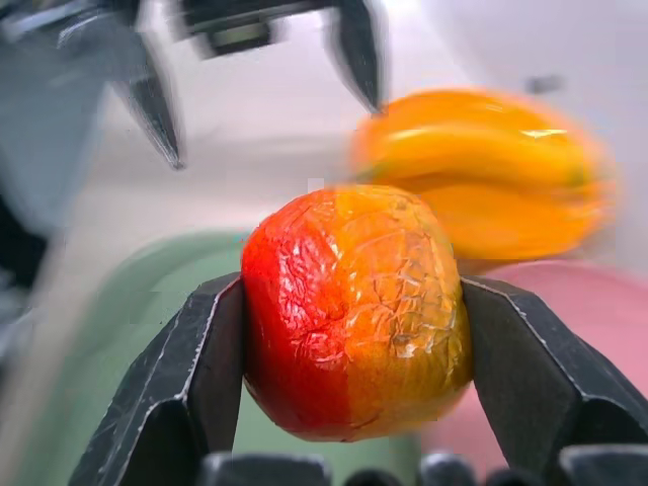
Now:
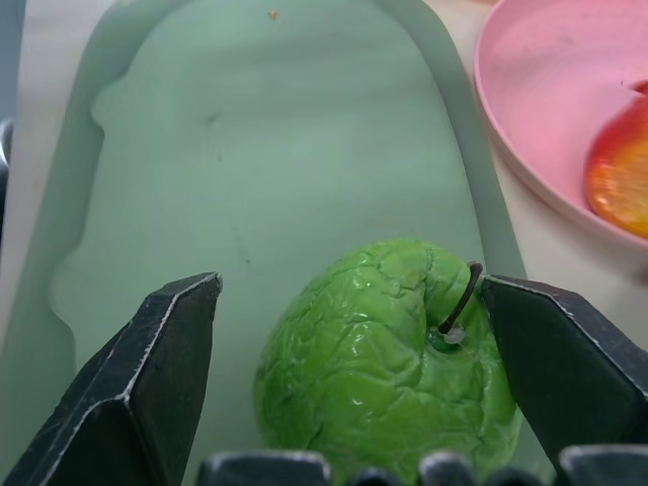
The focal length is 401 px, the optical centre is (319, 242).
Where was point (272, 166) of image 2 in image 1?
hidden
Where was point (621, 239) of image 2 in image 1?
out of view
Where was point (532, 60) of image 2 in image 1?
hidden
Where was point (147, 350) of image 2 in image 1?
on the gripper
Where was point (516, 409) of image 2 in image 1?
on the gripper
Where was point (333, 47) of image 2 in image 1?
hidden
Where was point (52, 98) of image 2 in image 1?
[51, 353]
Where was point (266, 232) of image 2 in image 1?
out of view
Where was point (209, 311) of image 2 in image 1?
on the gripper
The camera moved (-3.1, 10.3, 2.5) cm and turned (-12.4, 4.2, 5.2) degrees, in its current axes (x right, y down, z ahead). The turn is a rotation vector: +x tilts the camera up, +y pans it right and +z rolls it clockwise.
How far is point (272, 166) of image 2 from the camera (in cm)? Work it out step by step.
Same point in image 1: hidden, so can't triangulate
Estimated depth ≈ 18.7 cm
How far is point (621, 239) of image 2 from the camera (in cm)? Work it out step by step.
Same point in image 1: out of view, so can't triangulate
Estimated depth ≈ 15.9 cm
